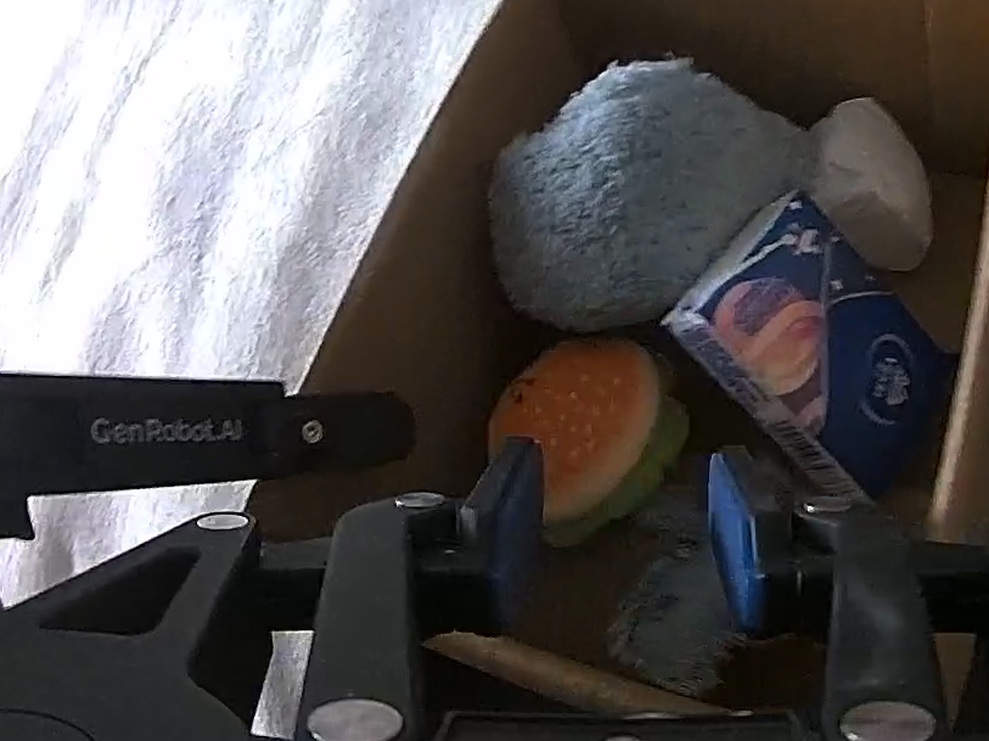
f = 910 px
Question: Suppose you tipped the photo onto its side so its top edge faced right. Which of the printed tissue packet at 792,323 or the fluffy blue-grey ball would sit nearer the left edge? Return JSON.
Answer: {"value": "the printed tissue packet"}

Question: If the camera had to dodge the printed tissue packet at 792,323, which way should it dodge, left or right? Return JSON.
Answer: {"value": "left"}

